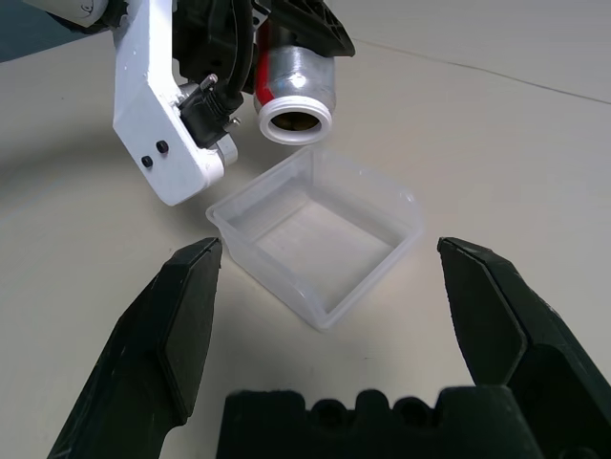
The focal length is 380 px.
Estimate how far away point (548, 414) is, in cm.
7.6
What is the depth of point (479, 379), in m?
0.095
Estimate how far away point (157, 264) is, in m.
0.287
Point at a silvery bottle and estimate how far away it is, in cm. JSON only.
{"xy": [297, 77], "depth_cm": 22.6}
